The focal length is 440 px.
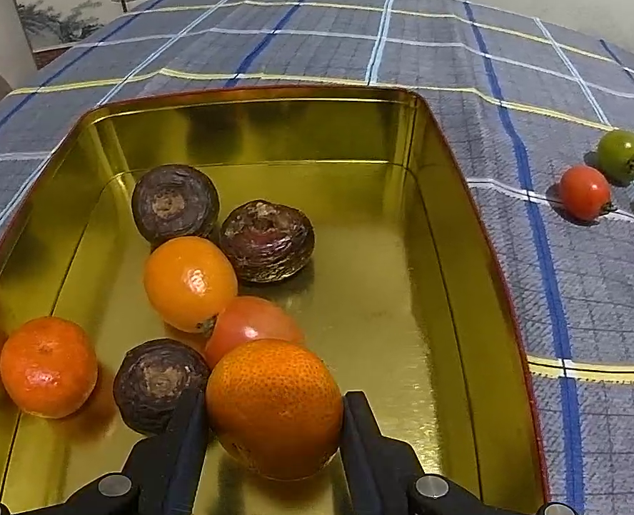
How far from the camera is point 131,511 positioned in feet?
0.215

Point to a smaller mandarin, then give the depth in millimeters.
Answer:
[48, 366], 125 millimeters

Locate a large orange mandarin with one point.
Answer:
(274,408)

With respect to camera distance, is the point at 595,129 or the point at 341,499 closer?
the point at 341,499

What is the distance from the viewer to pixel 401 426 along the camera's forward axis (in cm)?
14.5

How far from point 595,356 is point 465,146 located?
14.8 centimetres

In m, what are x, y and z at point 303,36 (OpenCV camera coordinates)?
(-0.008, -0.210, 0.380)

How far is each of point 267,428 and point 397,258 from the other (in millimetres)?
115

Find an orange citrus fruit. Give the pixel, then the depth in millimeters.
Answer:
(190, 283), 150 millimeters

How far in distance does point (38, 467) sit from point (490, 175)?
264 millimetres

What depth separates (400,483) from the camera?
3.09 inches

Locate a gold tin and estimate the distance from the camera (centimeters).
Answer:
(476, 248), 14.5 centimeters

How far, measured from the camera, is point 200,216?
187mm

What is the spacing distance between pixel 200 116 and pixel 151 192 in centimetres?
5.3

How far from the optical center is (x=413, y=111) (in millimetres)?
209

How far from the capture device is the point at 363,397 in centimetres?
11.0

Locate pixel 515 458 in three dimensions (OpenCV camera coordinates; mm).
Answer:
(56, 53, 103)

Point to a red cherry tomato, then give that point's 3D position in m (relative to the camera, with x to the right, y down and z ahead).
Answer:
(585, 191), at (0.146, -0.038, 0.204)

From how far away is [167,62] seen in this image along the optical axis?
0.348 m

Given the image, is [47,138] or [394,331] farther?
[47,138]

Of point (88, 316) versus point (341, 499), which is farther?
point (88, 316)

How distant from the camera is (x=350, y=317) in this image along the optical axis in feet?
0.576
